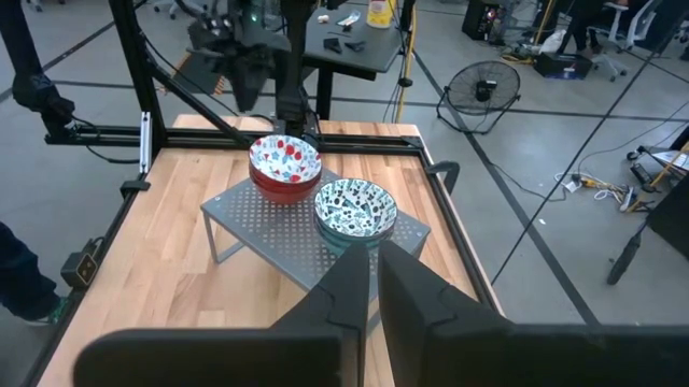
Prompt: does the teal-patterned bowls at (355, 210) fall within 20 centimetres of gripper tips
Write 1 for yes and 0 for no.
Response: 0

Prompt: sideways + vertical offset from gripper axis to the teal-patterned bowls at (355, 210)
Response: right 0.9 centimetres, down 13.8 centimetres

